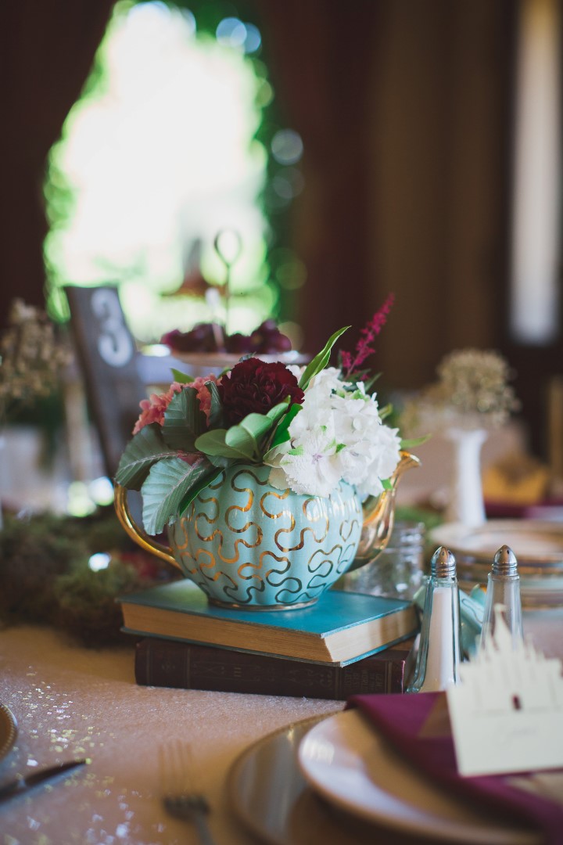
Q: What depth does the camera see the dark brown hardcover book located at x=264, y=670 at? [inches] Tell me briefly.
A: Its depth is about 39.0 inches.
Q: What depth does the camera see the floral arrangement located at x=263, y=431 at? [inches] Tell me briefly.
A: Its depth is about 38.4 inches.
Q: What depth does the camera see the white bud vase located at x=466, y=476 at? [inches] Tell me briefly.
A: Its depth is about 58.3 inches.
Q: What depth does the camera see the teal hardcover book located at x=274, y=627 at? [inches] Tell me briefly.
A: Its depth is about 38.8 inches.
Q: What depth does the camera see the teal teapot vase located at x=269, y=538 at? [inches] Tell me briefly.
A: Its depth is about 38.9 inches.
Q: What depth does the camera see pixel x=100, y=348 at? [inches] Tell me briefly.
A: Its depth is about 58.0 inches.
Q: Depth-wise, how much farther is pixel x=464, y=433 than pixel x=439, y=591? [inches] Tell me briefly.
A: 20.0 inches farther.
